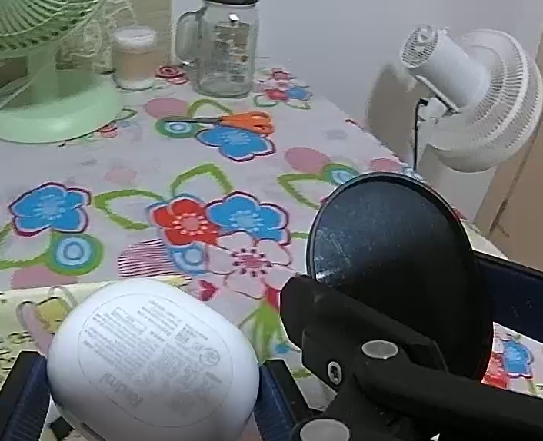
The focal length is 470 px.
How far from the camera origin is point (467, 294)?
13.0cm

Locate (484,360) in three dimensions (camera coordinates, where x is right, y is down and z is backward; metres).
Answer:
(0.065, 0.039, -0.125)

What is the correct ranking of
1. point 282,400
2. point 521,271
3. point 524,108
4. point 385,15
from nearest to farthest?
point 282,400
point 521,271
point 524,108
point 385,15

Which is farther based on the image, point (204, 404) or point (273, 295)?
point (273, 295)

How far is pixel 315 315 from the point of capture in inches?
4.39

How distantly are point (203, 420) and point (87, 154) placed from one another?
0.418m

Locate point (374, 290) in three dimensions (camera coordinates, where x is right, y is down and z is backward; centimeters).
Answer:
(2.9, 1.8, -12.7)

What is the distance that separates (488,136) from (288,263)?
22.29 inches

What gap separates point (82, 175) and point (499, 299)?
0.397 meters

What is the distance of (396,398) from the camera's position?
0.234ft

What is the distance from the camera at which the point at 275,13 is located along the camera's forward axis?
28.58 inches

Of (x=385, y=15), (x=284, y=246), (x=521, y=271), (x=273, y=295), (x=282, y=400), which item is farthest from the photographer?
(x=385, y=15)

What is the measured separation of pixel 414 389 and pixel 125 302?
0.073 m

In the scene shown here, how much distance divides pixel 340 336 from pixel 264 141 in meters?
0.440

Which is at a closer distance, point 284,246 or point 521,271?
point 521,271

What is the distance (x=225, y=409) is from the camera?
0.333ft

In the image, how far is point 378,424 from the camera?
7.1 centimetres

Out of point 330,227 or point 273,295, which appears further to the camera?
point 273,295

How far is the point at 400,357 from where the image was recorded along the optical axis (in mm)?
80

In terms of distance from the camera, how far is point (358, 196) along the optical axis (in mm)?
136

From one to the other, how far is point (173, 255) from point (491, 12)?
3.388ft

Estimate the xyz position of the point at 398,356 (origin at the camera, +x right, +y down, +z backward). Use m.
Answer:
(0.024, 0.024, -0.081)

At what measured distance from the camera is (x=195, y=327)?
0.112m
